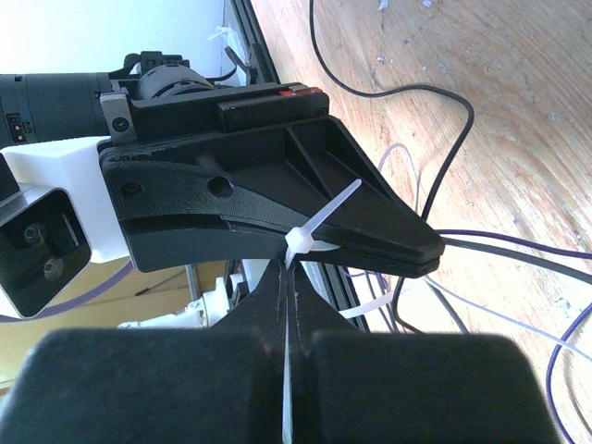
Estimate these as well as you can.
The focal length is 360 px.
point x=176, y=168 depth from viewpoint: 13.1 cm
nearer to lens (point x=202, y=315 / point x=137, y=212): point x=137, y=212
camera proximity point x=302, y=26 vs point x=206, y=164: point x=206, y=164
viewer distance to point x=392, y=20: 23.0 cm
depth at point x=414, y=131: 22.7 cm
